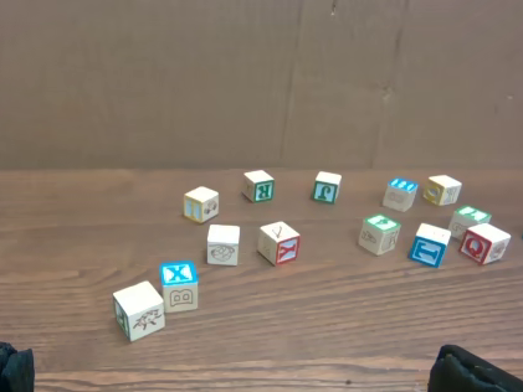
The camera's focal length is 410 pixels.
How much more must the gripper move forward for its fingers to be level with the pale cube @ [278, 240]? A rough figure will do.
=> Approximately 28 cm.
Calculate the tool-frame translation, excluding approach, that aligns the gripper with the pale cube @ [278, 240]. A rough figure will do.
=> Go 6 cm to the right and 12 cm down.
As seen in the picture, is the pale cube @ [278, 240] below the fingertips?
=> No.
